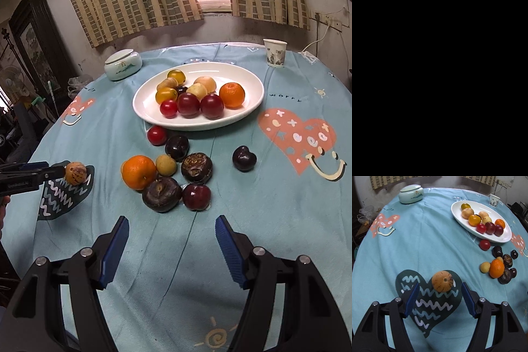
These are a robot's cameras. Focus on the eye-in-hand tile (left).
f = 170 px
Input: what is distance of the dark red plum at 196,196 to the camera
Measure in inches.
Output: From the viewpoint of this photo, the dark red plum at 196,196 is 7.1 inches away.
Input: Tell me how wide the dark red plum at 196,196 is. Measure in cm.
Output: The dark red plum at 196,196 is roughly 3.3 centimeters across.
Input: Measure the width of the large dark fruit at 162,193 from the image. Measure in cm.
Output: The true width of the large dark fruit at 162,193 is 4.4 centimeters.
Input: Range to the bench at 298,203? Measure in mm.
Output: From the lens, the bench at 298,203 is about 160 millimeters away.
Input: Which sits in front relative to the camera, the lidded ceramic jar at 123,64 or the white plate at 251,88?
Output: In the depth comparison of the lidded ceramic jar at 123,64 and the white plate at 251,88, the closer one is the white plate.
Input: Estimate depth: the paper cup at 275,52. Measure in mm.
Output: The paper cup at 275,52 has a depth from the camera of 296 millimeters.
